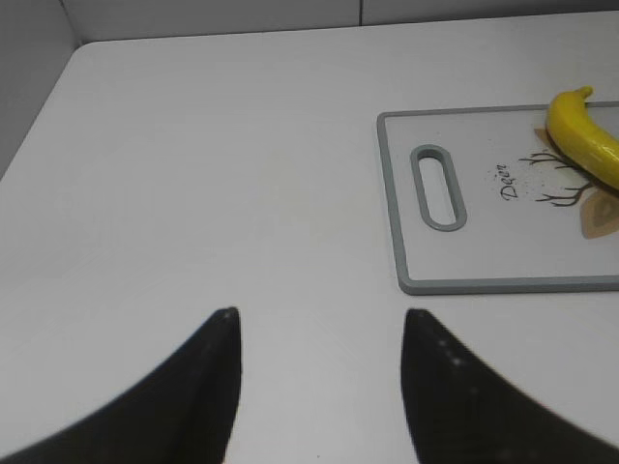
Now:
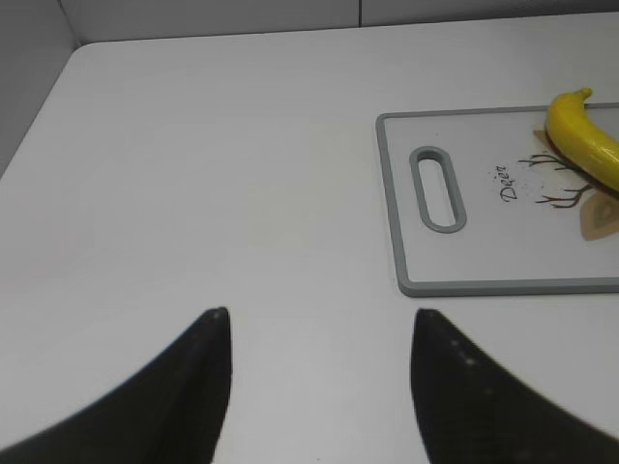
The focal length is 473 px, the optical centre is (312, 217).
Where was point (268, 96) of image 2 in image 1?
[269, 94]
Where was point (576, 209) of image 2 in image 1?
[577, 207]
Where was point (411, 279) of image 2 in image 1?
[411, 277]
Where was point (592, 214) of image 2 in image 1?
[592, 212]
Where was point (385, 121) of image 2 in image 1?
[386, 120]
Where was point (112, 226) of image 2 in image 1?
[113, 224]
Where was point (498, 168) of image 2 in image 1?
[498, 167]
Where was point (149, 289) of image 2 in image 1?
[150, 287]
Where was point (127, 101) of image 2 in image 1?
[128, 100]
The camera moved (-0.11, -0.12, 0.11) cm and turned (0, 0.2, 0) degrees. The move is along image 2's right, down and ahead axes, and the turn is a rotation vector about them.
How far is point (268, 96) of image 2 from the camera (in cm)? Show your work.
In image 1: (269, 94)
Lens distortion: small
With the camera's turn undone = (269, 94) rotated by (0, -0.2, 0) degrees = (267, 94)
Parallax in y = 94 - 96 = -2 px, too small to triangulate
Estimated depth ≈ 57.3 cm
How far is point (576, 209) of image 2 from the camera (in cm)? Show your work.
In image 1: (577, 207)
Lens distortion: small
With the camera's turn undone = (577, 207) rotated by (0, -0.2, 0) degrees = (575, 207)
Parallax in y = 207 - 209 = -2 px, too small to triangulate
Estimated depth ≈ 42.2 cm
